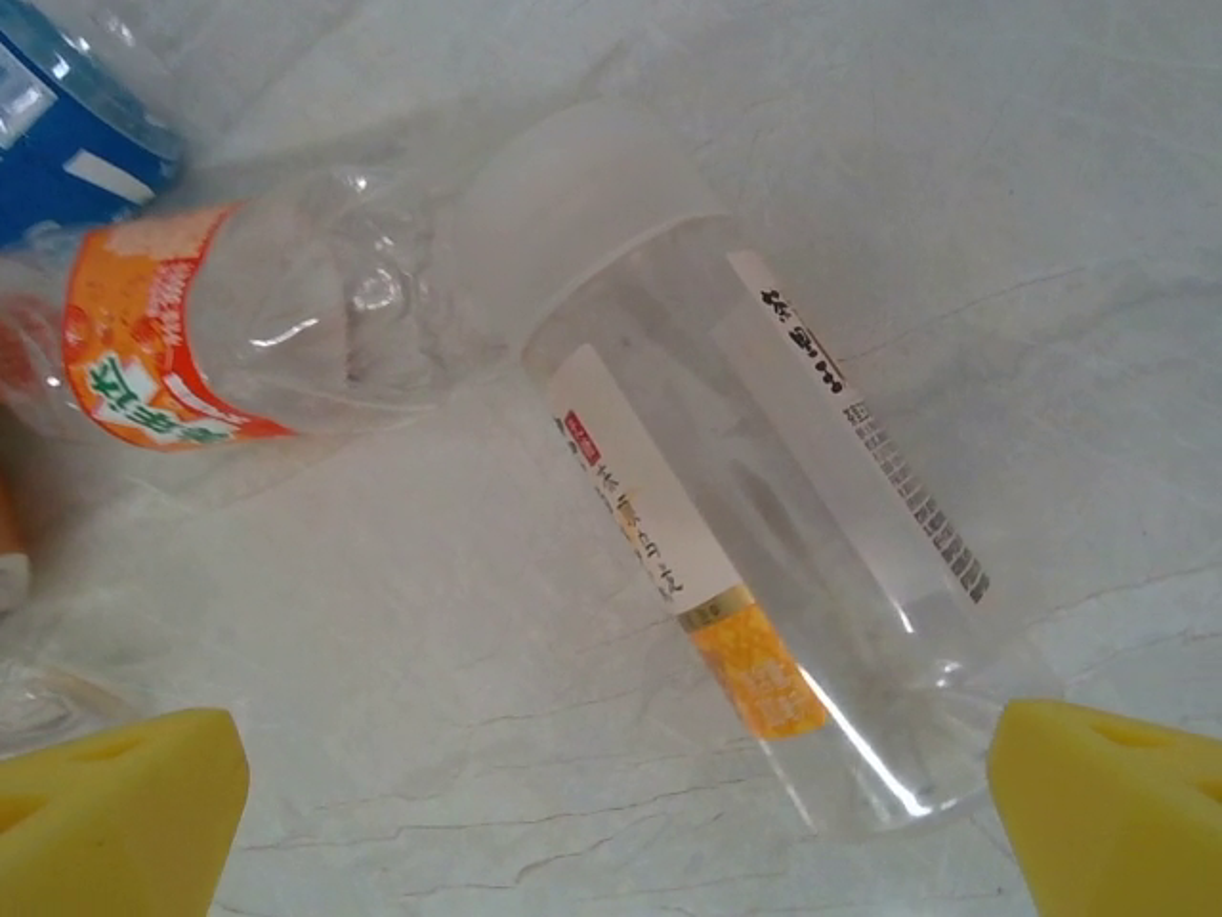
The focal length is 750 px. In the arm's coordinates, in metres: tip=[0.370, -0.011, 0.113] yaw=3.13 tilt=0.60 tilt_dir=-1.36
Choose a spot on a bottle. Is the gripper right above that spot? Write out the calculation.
Bottle: pixel (829, 593)
Where the gripper would land: (671, 646)
Offset right in the picture: about 0.033 m
Offset up in the picture: about 0.015 m
Picture right, in the arm's axes = (cos(yaw), sin(yaw)) = (cos(3.13), sin(3.13)) = (-1.000, 0.012)
Picture up, in the arm's axes = (-sin(yaw), cos(yaw)) = (-0.012, -1.000)
Move = offset right * picture right + offset up * picture up = 0.033 * (-1.000, 0.012) + 0.015 * (-0.012, -1.000) = (-0.033, -0.015) m
Goal = tip + move = (0.370, -0.011) + (-0.033, -0.015) = (0.337, -0.026) m
Distance to move = sqrt((-0.033)^2 + (-0.015)^2) = 0.036 m
Lined up (within 0.02 m)? 0.036 >= 0.02, so no
